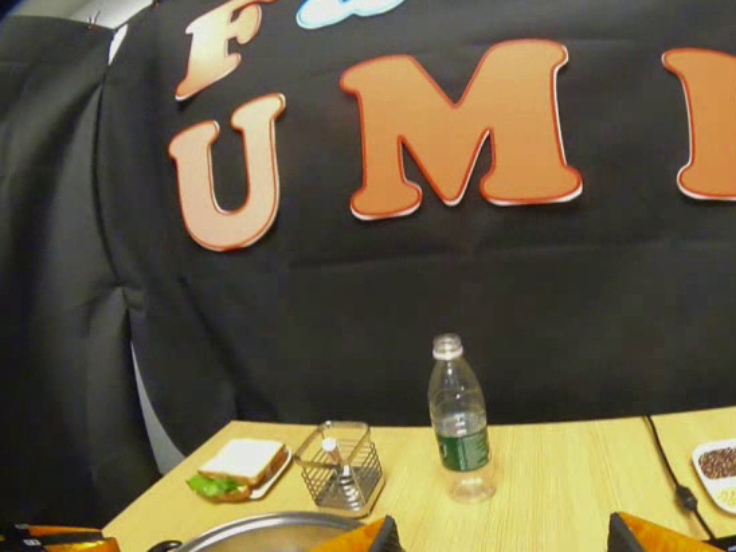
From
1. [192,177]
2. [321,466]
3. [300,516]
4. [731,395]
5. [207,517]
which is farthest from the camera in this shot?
[192,177]

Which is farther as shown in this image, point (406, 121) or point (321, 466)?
point (406, 121)

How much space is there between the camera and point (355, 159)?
719mm

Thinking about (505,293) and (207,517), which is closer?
(207,517)

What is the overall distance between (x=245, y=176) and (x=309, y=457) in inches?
23.60

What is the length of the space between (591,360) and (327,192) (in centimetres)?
56.1

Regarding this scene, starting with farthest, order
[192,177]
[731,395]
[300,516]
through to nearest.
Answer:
[192,177] > [731,395] > [300,516]

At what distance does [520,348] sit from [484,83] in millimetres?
504

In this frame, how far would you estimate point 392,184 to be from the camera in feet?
2.283

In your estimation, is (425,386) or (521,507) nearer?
(521,507)

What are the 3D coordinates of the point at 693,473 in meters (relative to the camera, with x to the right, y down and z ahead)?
(0.383, 0.269, 0.357)

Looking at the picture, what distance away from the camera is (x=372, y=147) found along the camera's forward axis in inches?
27.48

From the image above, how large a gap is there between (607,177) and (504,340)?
1.146 ft

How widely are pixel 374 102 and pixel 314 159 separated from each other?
0.150 m

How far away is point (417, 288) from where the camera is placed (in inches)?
28.25

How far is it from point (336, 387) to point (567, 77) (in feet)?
2.464

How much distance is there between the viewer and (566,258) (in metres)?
0.624

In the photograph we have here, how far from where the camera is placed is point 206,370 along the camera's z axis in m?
0.989

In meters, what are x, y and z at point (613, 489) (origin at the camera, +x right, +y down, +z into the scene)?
(0.278, 0.287, 0.389)

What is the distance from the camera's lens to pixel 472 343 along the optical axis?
701mm

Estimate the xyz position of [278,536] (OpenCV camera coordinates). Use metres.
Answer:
(-0.116, 0.293, 0.368)

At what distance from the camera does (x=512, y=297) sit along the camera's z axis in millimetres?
664

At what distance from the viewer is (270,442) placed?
2.050 feet
